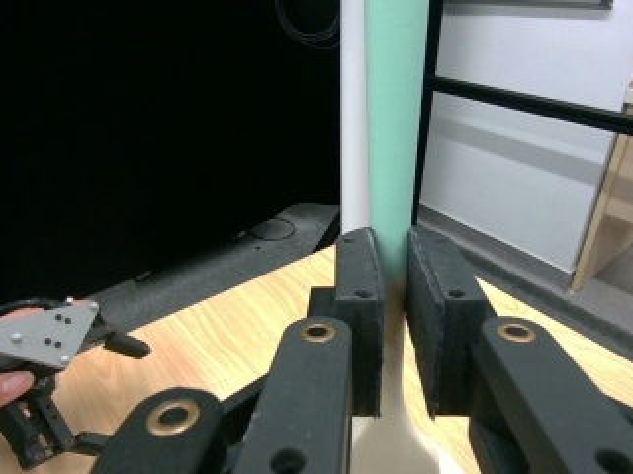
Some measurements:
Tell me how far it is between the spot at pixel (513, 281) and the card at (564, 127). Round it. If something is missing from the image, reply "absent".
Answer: absent
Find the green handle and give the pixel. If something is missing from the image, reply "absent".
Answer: (394, 119)
